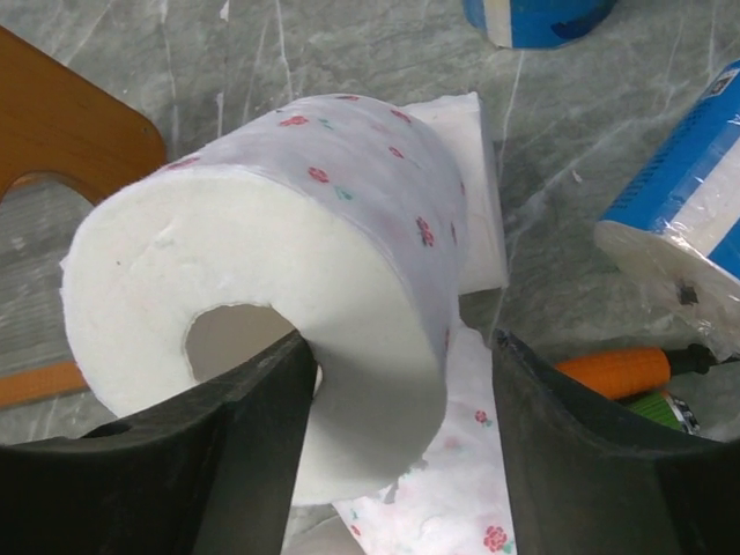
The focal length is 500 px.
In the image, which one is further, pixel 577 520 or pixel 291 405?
pixel 291 405

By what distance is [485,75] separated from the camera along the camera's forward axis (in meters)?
0.338

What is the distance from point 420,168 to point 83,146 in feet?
0.820

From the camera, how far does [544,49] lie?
12.84 inches

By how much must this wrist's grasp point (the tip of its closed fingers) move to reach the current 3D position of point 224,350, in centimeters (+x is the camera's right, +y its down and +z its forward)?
(-5.1, 0.3, 0.1)

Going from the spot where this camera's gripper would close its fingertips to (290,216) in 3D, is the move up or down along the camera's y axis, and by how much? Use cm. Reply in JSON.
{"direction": "up", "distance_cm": 3.2}

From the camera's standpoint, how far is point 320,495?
0.161 meters

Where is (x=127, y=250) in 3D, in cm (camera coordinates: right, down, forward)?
(-6.1, -0.7, 13.3)

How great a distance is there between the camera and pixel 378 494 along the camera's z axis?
216 millimetres

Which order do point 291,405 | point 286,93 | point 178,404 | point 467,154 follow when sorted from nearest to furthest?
1. point 178,404
2. point 291,405
3. point 467,154
4. point 286,93

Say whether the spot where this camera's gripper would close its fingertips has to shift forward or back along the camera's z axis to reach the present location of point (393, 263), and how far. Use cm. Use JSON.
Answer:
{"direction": "back", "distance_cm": 2.8}

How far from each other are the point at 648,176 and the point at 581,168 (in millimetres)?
90

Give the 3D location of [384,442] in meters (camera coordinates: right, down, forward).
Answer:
(0.004, 0.047, 0.145)

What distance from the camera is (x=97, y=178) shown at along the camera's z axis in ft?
1.090

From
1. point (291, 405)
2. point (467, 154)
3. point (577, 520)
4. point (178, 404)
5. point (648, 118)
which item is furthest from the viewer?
point (648, 118)

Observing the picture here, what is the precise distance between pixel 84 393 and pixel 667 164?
41.4 centimetres

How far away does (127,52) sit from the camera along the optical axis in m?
0.438

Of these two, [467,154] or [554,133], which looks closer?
[467,154]

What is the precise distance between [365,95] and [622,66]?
0.175 metres

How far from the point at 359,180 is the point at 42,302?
38.4cm

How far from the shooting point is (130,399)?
160mm

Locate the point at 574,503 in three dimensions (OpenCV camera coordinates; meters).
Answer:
(0.027, 0.030, 0.063)

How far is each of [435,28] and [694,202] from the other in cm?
23.5

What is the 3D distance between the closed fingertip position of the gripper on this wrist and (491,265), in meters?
0.106

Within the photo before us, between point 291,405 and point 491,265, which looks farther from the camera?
point 491,265

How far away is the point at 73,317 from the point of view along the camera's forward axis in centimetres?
14.9

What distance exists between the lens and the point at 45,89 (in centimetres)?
31.1
